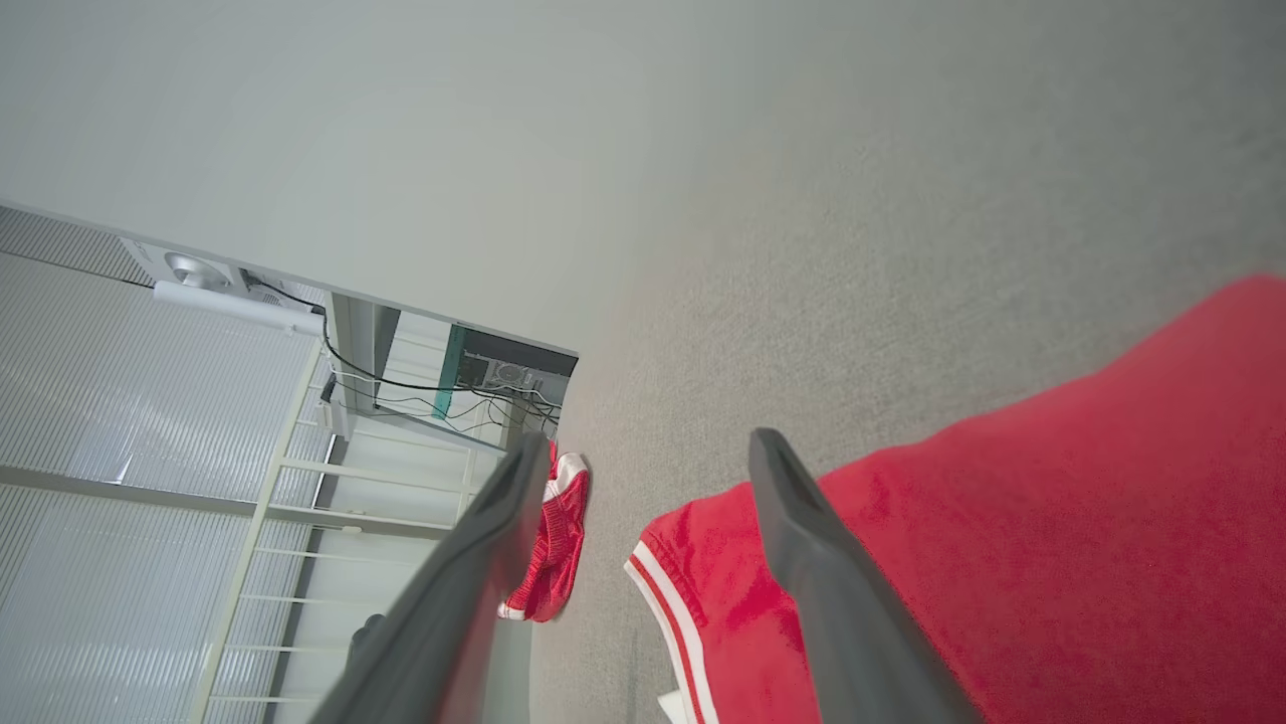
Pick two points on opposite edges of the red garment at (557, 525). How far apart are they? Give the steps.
Actual size: about 15.3 cm
Edges: (529, 618), (580, 455)
Size in pixels = sqrt((580 - 529)^2 + (618 - 455)^2) = 171 px
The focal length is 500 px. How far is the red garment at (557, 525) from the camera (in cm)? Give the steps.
Distance = focal length * actual size / size in pixels = 500 * 15.3 / 171 = 44.7 cm
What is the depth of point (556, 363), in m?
1.86
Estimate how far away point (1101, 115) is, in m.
0.12
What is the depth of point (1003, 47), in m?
0.15
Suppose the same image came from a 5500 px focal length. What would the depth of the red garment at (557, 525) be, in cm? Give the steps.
Distance = focal length * actual size / size in pixels = 5500 * 15.3 / 171 = 492.1 cm
